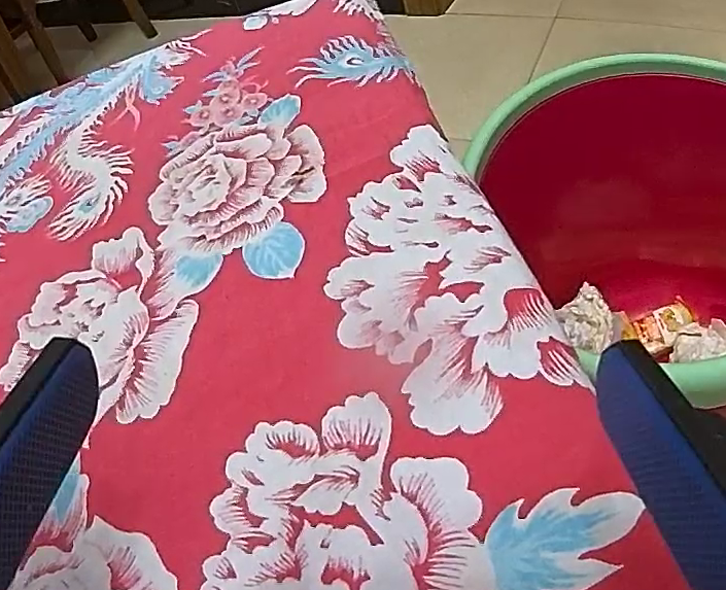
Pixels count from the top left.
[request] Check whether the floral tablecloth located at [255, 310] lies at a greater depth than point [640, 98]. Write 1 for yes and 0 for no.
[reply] 0
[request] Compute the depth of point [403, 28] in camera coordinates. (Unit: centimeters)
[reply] 152.4 cm
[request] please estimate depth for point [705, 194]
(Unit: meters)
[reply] 0.416 m
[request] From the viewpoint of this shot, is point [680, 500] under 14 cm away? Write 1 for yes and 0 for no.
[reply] 1
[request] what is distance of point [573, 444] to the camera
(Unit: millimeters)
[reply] 216 mm
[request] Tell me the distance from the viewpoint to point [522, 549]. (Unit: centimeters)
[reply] 19.7 cm
